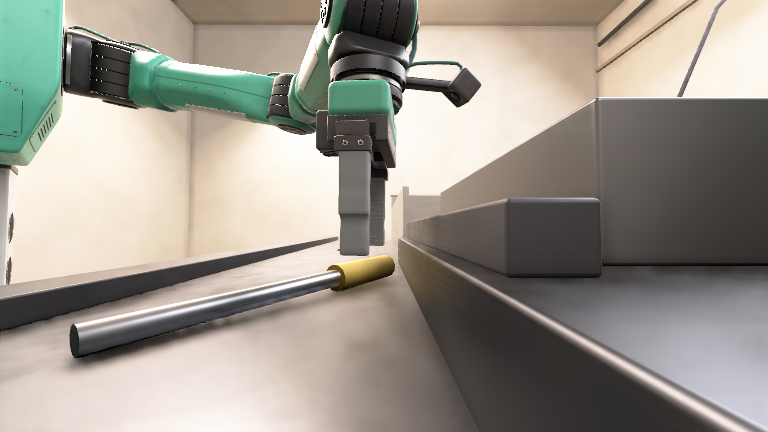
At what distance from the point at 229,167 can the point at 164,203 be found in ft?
1.90

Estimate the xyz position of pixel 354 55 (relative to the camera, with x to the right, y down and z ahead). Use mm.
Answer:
(-24, -132, 254)

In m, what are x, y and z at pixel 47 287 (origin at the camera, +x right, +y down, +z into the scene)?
(-0.231, 0.049, 0.211)

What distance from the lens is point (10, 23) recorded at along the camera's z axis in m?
0.51

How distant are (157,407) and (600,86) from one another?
139.94 inches

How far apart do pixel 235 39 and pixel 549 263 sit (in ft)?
11.24

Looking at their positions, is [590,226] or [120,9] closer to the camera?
[590,226]

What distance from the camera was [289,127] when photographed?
1.957 ft

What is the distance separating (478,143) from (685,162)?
280.1 centimetres

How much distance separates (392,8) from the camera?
263 mm

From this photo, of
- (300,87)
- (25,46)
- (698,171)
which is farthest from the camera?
(25,46)

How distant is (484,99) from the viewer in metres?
2.77

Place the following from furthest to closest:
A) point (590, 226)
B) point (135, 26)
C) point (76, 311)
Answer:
point (135, 26) > point (76, 311) > point (590, 226)

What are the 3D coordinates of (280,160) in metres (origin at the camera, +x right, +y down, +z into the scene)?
(-0.920, -0.493, 2.740)

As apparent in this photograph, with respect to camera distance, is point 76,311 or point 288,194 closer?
point 76,311

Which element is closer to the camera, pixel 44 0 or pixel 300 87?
pixel 300 87

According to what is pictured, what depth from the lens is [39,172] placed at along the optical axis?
1533 mm

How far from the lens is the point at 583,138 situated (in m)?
0.14

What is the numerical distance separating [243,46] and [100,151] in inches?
60.12

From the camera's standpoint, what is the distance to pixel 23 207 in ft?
4.80

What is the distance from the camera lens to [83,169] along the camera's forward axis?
5.769ft

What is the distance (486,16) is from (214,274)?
10.211 feet

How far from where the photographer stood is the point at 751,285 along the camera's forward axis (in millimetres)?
83
